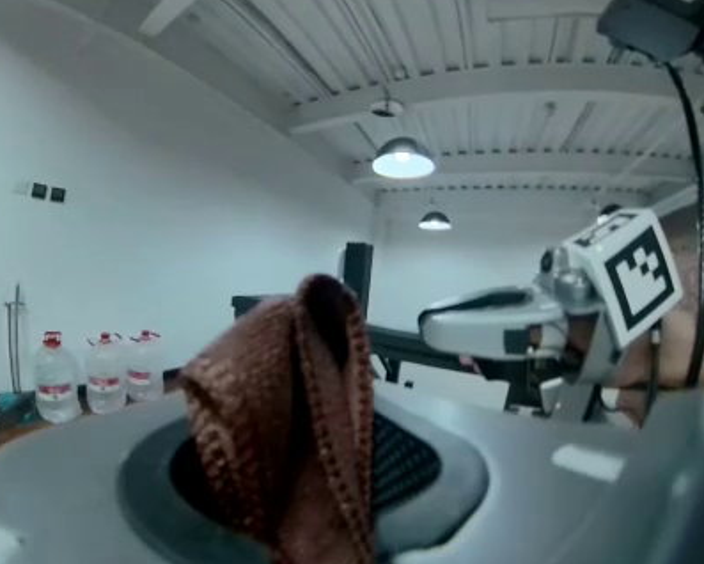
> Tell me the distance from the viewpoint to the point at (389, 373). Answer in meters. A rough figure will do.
~2.68 m
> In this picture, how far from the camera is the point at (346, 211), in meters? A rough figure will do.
~3.97 m
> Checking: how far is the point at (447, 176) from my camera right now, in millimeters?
~3601 mm
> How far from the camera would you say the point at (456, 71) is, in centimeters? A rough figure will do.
~180 cm
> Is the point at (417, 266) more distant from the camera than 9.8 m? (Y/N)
N
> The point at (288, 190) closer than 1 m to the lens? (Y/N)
N
